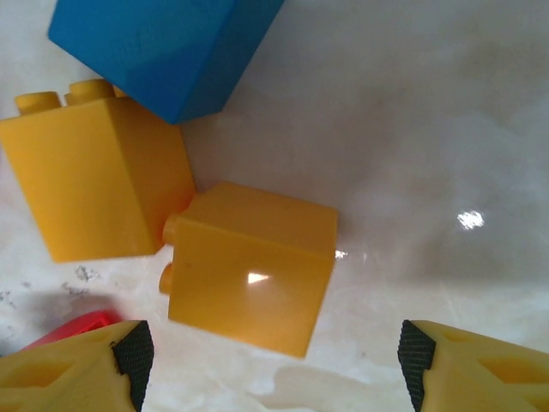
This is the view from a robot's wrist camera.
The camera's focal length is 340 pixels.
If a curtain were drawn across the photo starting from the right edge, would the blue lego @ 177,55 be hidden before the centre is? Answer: no
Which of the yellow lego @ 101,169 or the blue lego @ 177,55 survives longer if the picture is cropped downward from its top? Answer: the yellow lego
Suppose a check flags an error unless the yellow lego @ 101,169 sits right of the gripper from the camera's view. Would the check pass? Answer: no
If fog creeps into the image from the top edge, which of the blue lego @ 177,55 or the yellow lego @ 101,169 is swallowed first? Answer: the blue lego
